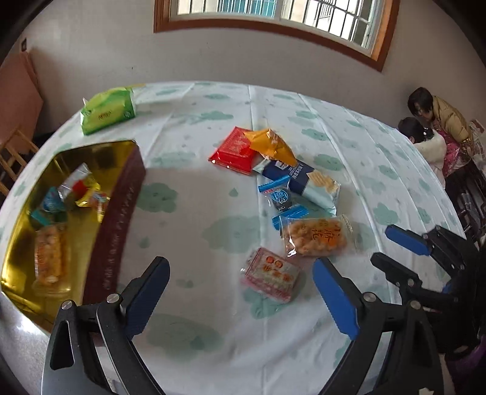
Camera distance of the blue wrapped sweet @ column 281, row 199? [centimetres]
approximately 21.0 centimetres
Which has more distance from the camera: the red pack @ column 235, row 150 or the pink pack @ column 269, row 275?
the red pack
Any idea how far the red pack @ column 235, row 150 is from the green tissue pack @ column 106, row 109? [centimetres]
approximately 30.7 centimetres
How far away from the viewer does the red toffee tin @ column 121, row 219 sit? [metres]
approximately 0.168 metres
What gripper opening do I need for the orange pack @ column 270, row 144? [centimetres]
approximately 3.7 centimetres
